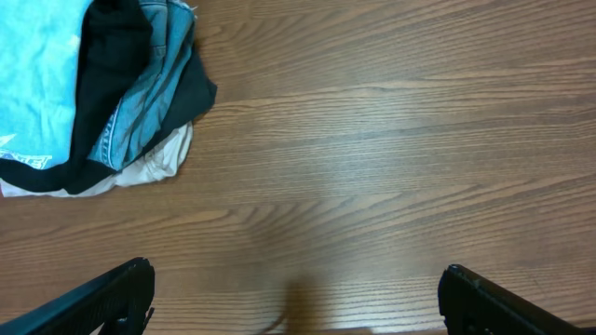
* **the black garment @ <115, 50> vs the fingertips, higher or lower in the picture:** Higher
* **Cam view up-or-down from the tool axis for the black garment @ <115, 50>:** Up
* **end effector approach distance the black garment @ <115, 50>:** 0.24 m
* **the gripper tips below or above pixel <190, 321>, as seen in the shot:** Above
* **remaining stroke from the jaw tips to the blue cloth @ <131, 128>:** 0.27 m
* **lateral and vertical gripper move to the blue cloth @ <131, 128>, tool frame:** Left by 0.20 m; down by 0.04 m
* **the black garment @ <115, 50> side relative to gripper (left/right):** Left
